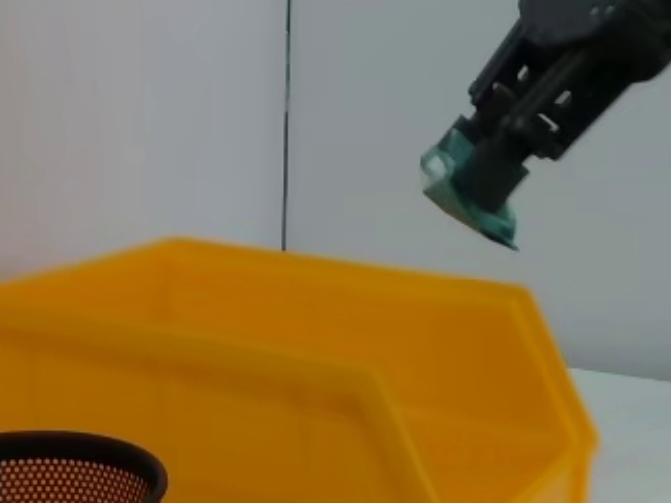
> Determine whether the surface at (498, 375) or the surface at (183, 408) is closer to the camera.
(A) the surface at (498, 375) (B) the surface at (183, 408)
B
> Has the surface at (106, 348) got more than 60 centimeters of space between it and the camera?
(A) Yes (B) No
B
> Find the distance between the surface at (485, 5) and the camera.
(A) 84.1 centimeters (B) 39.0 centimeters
A
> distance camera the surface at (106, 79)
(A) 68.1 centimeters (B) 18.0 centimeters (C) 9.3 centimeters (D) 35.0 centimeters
A
